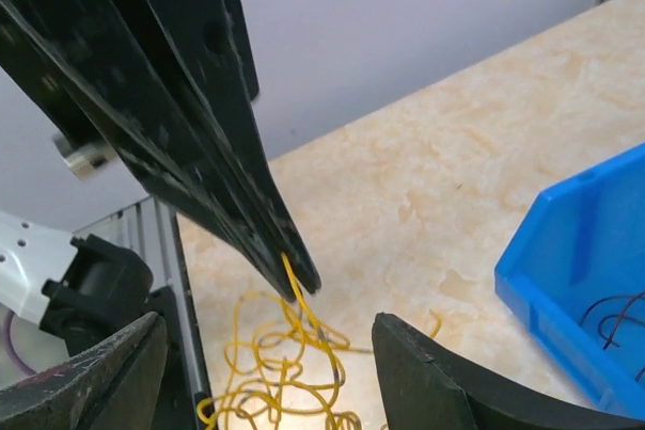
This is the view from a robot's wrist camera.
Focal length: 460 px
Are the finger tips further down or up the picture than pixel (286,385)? up
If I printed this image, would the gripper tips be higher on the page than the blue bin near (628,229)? no
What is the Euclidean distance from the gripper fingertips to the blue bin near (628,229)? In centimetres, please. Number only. 33
